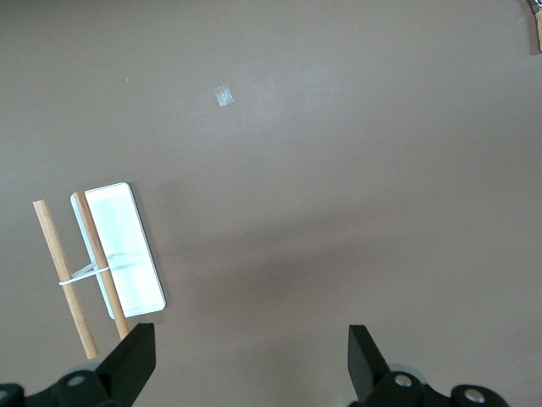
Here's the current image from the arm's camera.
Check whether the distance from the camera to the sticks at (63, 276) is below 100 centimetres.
yes

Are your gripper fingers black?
Yes, they're black.

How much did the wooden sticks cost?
I can't tell what they cost just from seeing them.

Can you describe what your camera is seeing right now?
I see a plain grey-brown surface with a glossy white rectangular object on the left, next to two wooden sticks joined by a white piece. A small pale square patch sits on the surface near the top, and part of another object shows at the top right corner. Two black gripper fingers reach in from the bottom edge.

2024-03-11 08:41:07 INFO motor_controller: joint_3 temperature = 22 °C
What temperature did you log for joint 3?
22 °C

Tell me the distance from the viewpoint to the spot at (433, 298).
I'd say 59.5 centimetres.

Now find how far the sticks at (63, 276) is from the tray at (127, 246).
About 13.5 centimetres apart.

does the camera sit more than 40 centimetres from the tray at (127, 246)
yes

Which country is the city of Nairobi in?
Nairobi is in Kenya.

